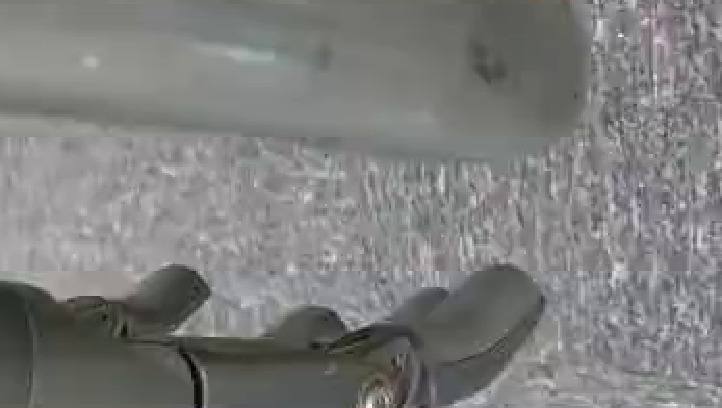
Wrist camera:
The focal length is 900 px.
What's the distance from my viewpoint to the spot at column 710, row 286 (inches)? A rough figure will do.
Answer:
19 in or so.
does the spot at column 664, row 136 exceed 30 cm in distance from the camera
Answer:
Yes
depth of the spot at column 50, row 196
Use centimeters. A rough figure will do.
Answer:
About 86 cm.
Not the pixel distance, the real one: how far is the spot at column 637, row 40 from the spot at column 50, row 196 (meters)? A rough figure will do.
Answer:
Around 0.58 m.
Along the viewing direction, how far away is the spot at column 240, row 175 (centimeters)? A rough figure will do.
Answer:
70 cm or so.
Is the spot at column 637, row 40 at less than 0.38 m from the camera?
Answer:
No
